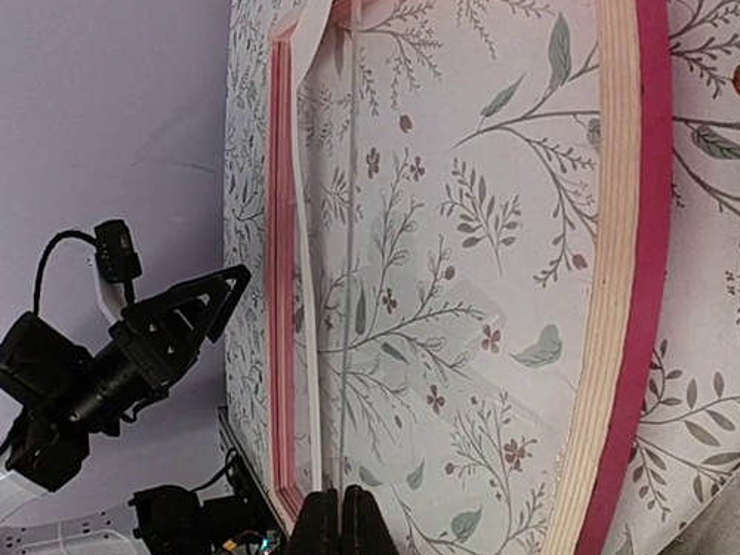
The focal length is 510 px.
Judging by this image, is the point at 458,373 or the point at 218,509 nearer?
the point at 458,373

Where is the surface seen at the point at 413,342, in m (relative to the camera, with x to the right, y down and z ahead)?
(0.023, 0.034, 0.262)

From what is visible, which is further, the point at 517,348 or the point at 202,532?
the point at 202,532

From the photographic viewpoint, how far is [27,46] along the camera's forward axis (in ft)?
1.651

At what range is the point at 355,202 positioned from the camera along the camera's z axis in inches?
12.06

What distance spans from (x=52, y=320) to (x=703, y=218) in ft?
2.374

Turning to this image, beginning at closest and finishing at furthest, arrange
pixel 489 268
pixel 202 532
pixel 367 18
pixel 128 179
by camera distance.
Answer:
pixel 489 268 < pixel 367 18 < pixel 202 532 < pixel 128 179

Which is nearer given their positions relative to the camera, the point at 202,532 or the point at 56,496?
the point at 202,532

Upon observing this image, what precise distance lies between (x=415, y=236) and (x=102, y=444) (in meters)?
0.642

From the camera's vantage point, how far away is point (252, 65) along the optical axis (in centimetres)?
49.3

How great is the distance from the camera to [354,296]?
0.318m

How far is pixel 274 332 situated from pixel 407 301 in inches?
8.44

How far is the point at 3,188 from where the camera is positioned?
532mm

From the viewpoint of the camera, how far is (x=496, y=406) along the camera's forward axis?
0.680ft

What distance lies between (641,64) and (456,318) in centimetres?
14.0

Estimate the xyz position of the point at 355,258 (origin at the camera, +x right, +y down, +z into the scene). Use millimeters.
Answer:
(-9, -12, 314)

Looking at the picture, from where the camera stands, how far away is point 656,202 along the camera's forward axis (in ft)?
0.417

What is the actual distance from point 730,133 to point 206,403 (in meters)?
0.748

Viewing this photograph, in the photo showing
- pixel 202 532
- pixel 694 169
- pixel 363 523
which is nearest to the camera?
pixel 363 523

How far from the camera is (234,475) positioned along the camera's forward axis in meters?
0.634

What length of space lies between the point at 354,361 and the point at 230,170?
364 mm

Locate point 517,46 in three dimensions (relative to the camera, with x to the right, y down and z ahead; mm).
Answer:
(59, -89, 178)

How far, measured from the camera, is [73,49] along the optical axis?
0.537 m
